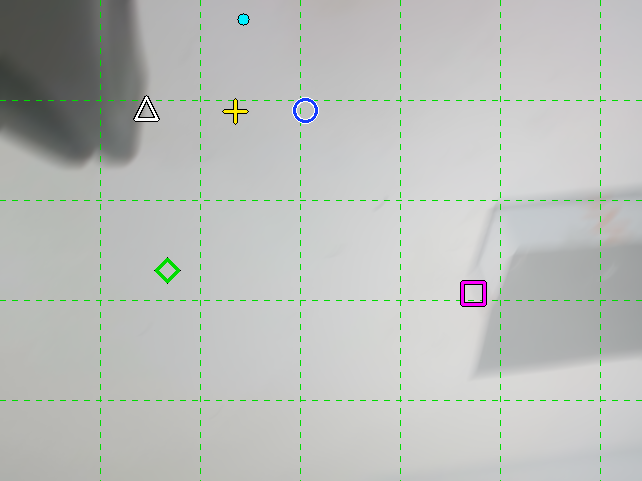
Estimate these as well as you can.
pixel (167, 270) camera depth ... 38.0 cm.
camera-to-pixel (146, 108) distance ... 28.6 cm.
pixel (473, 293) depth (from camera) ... 45.0 cm.
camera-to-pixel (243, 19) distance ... 25.8 cm.
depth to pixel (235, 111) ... 29.4 cm.
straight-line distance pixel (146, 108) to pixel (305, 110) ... 7.5 cm.
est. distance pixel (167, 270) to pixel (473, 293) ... 22.0 cm.
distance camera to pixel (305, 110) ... 29.9 cm.
